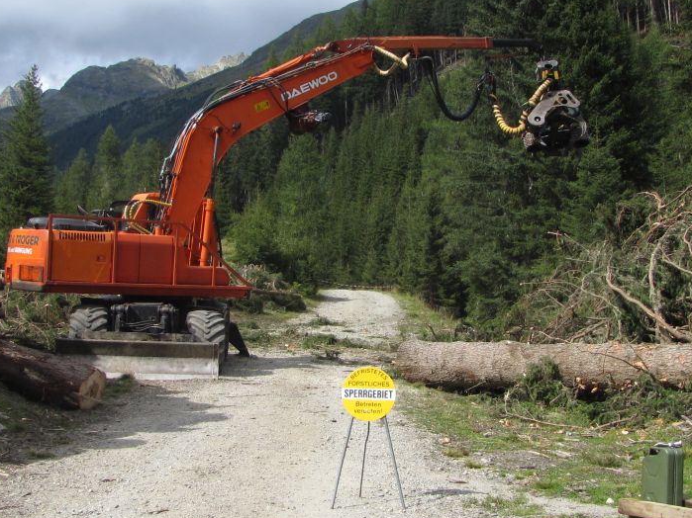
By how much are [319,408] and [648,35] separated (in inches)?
2561

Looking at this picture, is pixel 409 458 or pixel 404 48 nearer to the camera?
pixel 409 458

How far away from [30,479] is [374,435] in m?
3.80

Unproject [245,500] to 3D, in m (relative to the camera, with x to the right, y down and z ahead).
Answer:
(-0.79, 1.88, 6.78)

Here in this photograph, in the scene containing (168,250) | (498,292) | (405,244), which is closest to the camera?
(168,250)

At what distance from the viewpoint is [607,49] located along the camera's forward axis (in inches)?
1073

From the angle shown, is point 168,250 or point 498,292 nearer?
point 168,250

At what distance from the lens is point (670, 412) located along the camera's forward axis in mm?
10021

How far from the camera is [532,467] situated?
27.4 ft

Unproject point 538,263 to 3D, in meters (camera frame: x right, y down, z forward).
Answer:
(5.35, 0.13, 24.34)

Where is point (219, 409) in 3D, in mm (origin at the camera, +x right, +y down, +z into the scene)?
(-1526, 1819, 10506)

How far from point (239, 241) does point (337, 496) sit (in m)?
32.2

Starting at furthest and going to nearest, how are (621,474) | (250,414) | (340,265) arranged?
(340,265)
(250,414)
(621,474)

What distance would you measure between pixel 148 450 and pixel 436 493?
285cm

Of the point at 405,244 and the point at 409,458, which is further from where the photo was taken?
the point at 405,244

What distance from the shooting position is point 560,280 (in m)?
13.8

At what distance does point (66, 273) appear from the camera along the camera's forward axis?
1288cm

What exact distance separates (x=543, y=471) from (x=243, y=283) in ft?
25.0

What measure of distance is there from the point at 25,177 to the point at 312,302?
16934 mm

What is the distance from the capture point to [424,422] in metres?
10.4

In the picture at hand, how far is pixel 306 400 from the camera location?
1142 cm

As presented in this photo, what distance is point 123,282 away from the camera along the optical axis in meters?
13.2

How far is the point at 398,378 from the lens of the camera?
13481 millimetres
